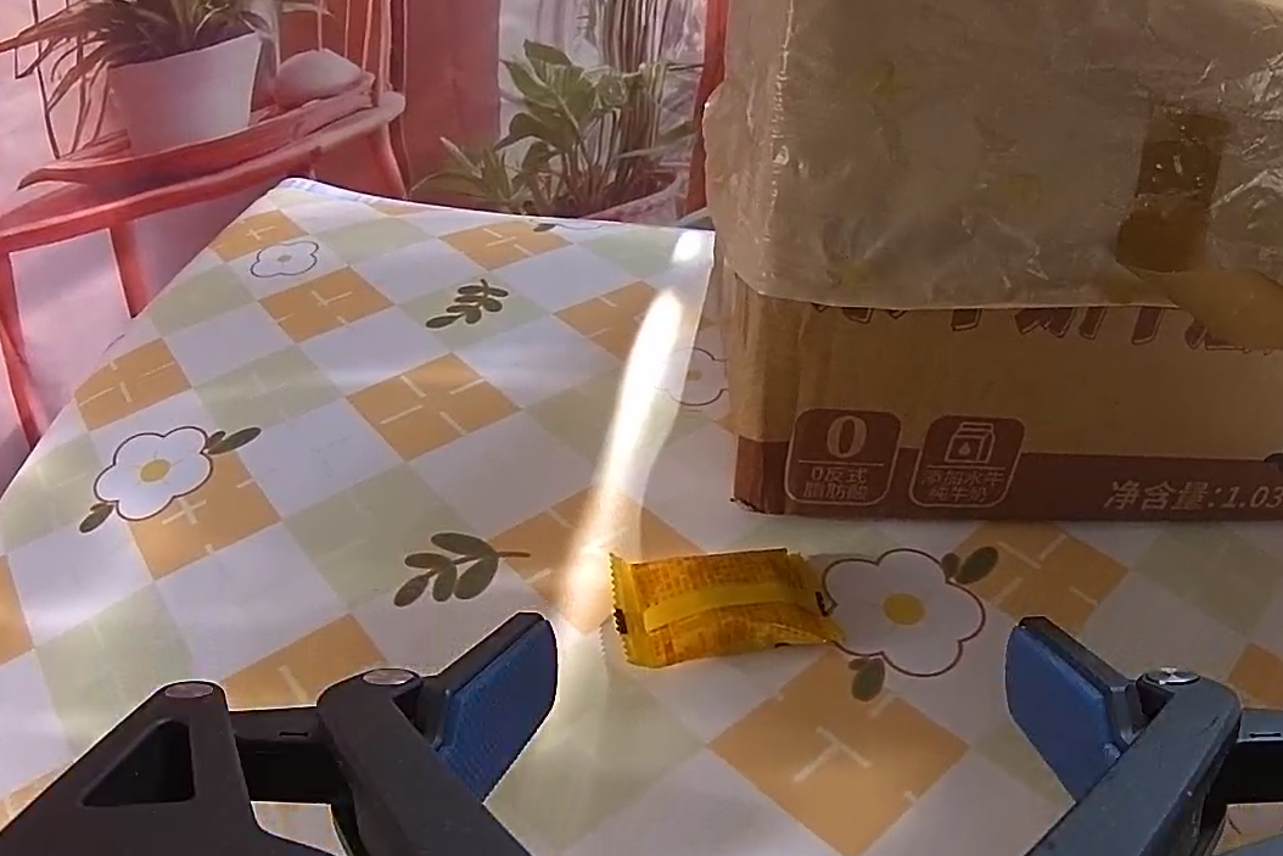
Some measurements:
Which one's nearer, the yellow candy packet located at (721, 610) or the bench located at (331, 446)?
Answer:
the yellow candy packet
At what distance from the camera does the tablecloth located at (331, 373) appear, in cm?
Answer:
approx. 36.5 centimeters
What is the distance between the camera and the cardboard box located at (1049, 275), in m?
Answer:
approx. 0.263 meters
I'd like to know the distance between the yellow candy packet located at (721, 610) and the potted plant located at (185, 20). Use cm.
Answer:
approx. 65.6 centimeters
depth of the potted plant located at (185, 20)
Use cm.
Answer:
approx. 56.2 centimeters
